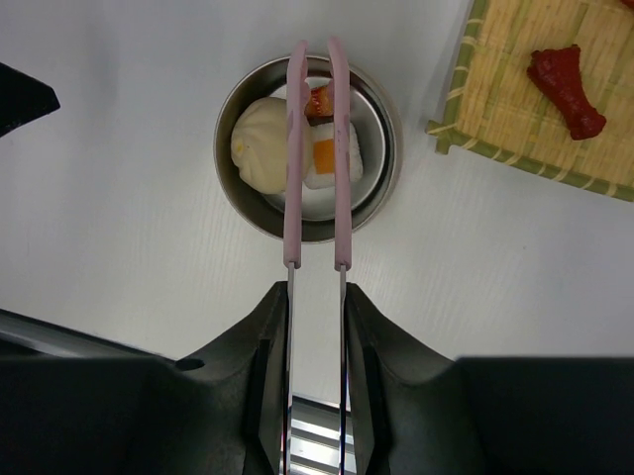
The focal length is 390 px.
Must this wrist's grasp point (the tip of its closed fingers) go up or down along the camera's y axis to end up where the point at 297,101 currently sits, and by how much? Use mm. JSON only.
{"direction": "up", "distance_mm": 77}

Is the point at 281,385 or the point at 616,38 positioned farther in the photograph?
the point at 616,38

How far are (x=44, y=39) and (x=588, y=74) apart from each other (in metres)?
0.376

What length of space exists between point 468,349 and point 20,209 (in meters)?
0.386

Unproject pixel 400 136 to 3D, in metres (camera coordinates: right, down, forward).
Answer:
(0.053, -0.071, 0.260)

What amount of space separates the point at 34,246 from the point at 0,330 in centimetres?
9.2

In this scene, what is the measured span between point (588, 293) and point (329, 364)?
0.204 metres

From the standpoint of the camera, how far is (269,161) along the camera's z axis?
0.228 m

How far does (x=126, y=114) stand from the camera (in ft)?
0.949

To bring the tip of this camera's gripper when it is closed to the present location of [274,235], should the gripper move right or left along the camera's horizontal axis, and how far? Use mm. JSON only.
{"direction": "left", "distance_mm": 28}

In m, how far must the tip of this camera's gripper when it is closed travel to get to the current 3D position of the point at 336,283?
0.155

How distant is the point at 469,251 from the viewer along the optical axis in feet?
0.928

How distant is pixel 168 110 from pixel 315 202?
5.03 inches

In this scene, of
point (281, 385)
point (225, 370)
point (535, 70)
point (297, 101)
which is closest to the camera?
point (225, 370)

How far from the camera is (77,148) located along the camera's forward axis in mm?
302

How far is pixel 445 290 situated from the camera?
0.962 feet

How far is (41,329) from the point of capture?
1.161 feet

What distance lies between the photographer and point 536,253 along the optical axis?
27.7cm

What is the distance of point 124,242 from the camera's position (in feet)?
1.045

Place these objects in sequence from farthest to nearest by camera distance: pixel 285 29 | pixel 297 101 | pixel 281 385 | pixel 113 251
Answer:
pixel 113 251 > pixel 285 29 > pixel 297 101 > pixel 281 385

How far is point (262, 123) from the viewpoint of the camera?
22.5 centimetres

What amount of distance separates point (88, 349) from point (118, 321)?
0.143 ft

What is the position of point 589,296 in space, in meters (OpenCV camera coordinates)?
(0.196, 0.040, 0.279)

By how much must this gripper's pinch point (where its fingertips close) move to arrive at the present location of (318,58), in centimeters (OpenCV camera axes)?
(0.0, -12.7, 7.9)

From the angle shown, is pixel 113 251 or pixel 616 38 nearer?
pixel 616 38

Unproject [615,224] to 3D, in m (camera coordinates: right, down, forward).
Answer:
(0.203, -0.012, 0.264)
